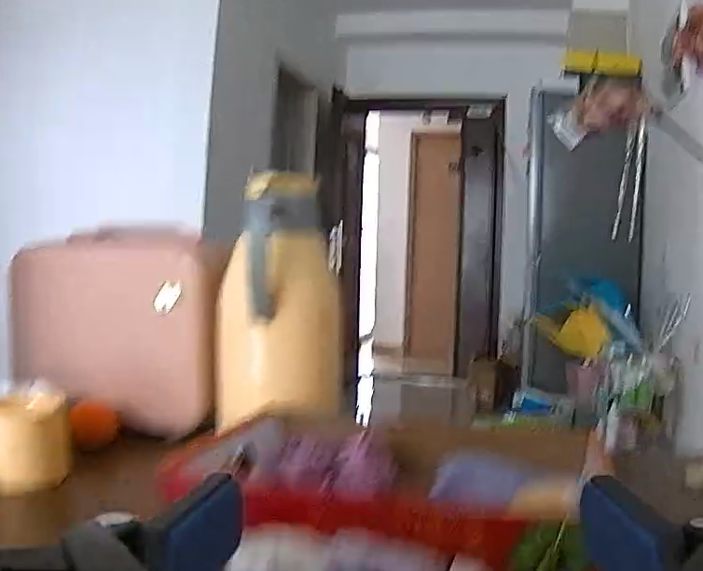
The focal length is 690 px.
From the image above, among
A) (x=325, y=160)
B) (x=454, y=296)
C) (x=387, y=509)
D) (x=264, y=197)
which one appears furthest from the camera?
(x=454, y=296)

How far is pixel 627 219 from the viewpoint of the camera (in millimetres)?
3027

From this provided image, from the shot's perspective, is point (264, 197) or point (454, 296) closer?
point (264, 197)

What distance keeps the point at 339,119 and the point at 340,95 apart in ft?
0.608

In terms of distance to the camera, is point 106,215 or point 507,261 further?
point 507,261

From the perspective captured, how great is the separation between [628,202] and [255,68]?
6.550ft

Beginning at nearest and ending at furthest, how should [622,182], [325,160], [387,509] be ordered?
1. [387,509]
2. [622,182]
3. [325,160]

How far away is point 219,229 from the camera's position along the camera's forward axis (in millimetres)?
3239

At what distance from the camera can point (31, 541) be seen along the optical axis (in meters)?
0.489

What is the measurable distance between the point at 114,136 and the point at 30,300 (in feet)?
8.333

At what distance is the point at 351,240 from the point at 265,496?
4.506m

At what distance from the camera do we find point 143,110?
3.103m

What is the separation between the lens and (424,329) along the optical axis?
5.207 m

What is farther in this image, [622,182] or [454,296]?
[454,296]

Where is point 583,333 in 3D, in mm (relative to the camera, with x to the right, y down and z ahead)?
(939, 189, 2713)

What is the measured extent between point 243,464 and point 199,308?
0.237 metres

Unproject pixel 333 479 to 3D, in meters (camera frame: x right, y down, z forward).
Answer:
(-0.018, 0.174, 0.611)

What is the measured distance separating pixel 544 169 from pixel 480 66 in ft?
6.263

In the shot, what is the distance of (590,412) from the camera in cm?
248.2

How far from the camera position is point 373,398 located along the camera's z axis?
4.363m

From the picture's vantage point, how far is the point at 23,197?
3300 millimetres

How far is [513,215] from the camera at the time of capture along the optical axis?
15.535ft

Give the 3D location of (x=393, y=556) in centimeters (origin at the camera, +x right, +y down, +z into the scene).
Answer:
(2.4, 16.3, 39.5)
